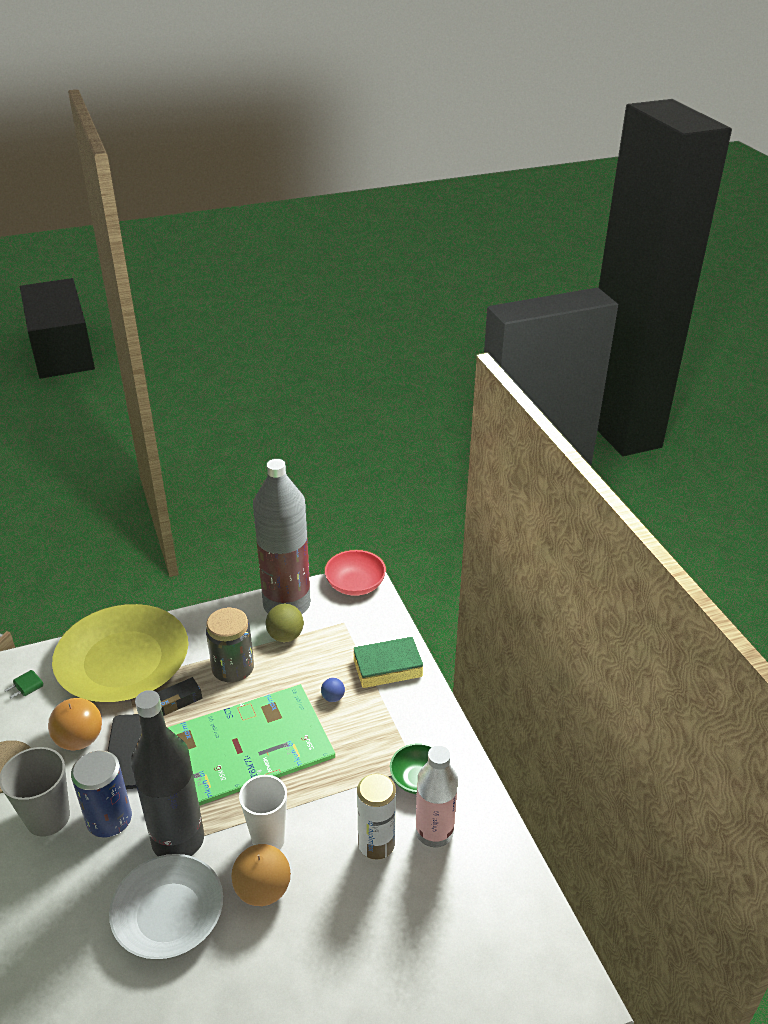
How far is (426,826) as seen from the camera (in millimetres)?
1384

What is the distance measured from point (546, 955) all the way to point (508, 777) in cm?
72.9

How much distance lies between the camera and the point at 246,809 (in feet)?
4.365

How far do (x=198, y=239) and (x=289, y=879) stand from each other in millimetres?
4624

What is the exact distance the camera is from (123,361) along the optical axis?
3088 mm

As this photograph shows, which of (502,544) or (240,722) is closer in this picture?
(240,722)

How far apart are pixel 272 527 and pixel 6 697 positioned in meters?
0.520

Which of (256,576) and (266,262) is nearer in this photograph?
(256,576)

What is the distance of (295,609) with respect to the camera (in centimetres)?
170.3

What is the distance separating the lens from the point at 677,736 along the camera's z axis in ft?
4.377

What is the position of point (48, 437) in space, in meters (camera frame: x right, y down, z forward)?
(-1.327, -0.295, 3.889)

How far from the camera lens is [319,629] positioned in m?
1.748

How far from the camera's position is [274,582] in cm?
171.8

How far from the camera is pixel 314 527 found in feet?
11.342

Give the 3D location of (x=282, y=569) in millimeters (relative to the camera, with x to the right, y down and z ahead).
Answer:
(-175, 99, 1696)

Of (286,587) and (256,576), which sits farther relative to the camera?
(256,576)

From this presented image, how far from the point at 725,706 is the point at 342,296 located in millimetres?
3934

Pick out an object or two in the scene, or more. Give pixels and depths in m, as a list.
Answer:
- bottle (165,783): 1.280 m
- can (376,816): 1.325 m
